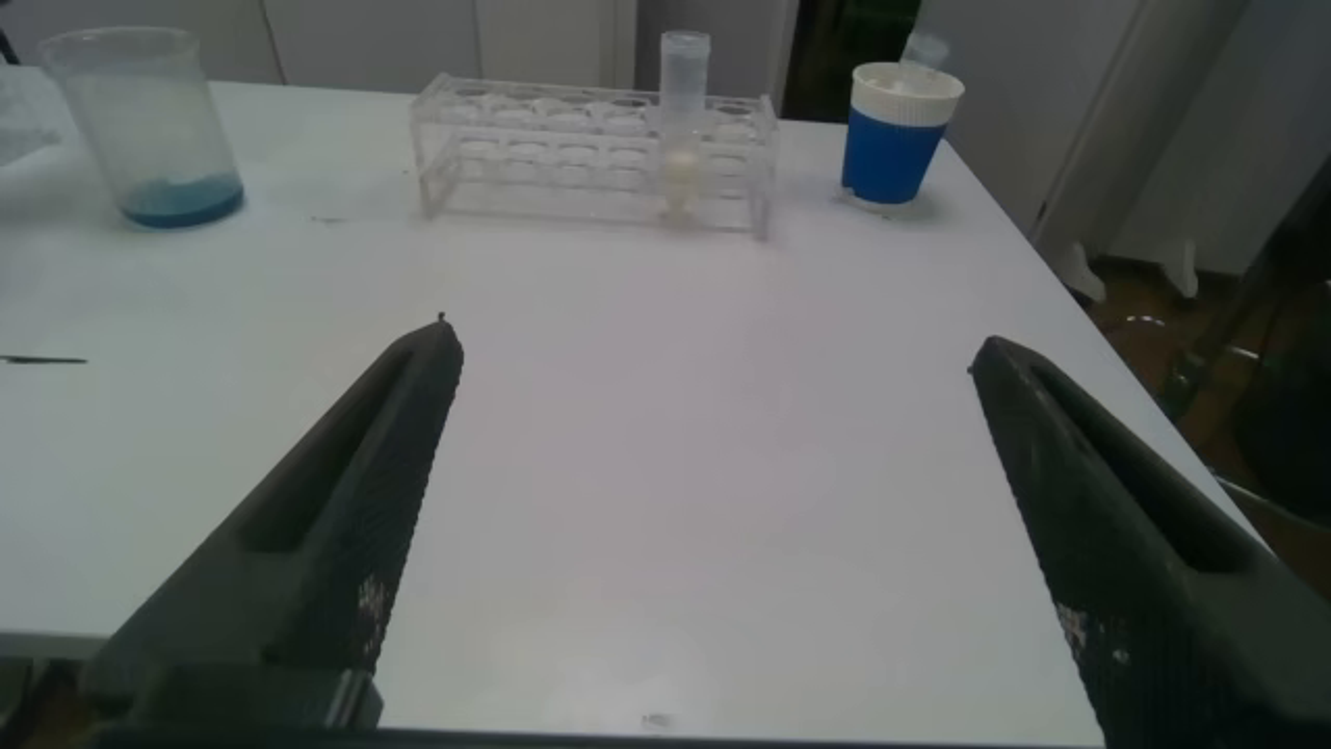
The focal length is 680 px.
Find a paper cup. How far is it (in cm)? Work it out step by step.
Location: (903, 94)
Opposite edges: (894, 205), (910, 64)
Span in the image = √((910 - 894)² + (205 - 64)²) = 142 px
Actual span ≈ 9.9 cm
Depth = focal length · actual span / span in the image = 680 · 9.9 / 142 = 47.4 cm
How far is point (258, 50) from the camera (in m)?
1.290
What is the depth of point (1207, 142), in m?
1.637
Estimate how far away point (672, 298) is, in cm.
40.8
